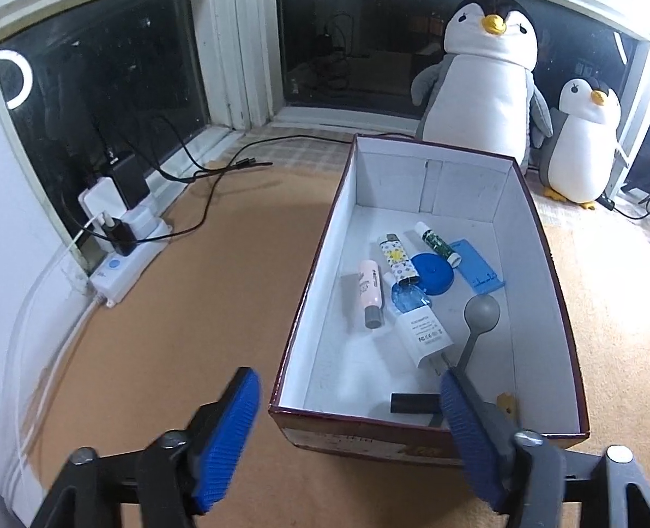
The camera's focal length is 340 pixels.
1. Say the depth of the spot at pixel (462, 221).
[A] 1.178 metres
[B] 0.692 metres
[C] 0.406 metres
C
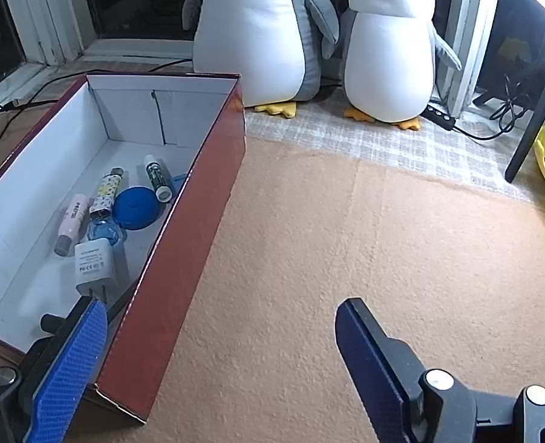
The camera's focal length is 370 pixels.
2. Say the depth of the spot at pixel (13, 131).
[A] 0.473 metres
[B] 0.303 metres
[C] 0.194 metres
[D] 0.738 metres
A
